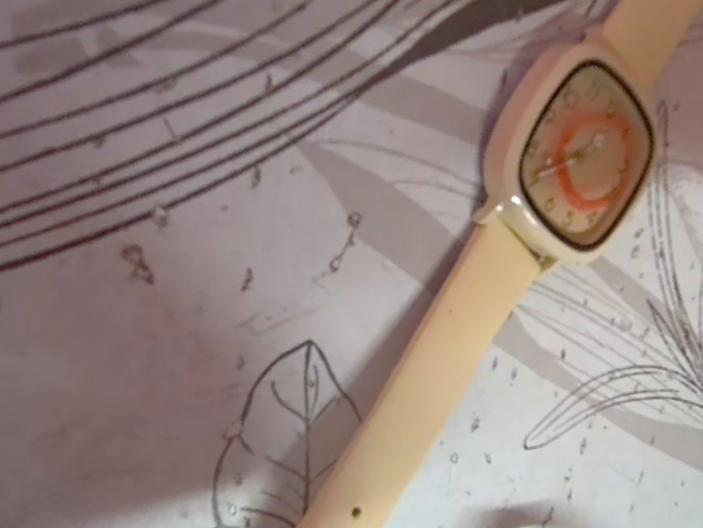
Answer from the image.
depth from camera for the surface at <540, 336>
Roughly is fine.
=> About 5 inches.
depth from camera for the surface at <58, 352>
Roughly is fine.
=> About 4 inches.
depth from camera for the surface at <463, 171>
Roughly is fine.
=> About 5 inches.
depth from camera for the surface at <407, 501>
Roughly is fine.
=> About 5 inches.
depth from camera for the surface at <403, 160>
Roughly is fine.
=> About 4 inches.
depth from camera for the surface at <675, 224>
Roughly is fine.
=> About 6 inches.
